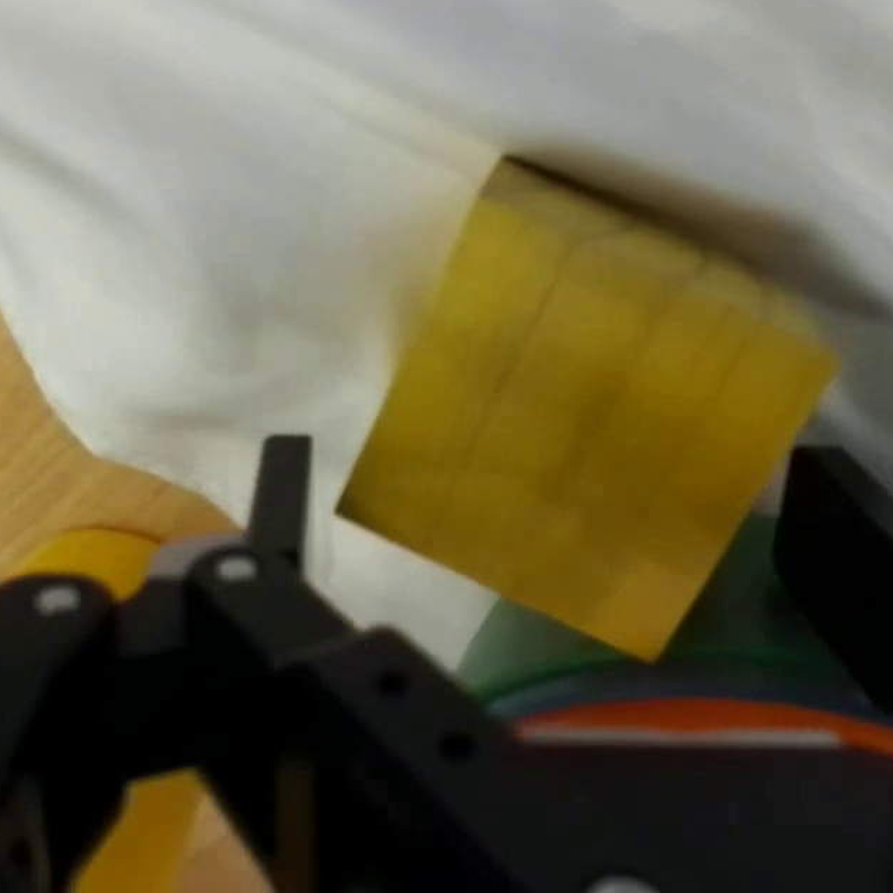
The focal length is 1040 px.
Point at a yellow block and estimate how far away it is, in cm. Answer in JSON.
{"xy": [592, 405], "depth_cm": 13.4}
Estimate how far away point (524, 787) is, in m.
0.078
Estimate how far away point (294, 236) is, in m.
0.187
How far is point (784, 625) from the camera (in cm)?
15.1
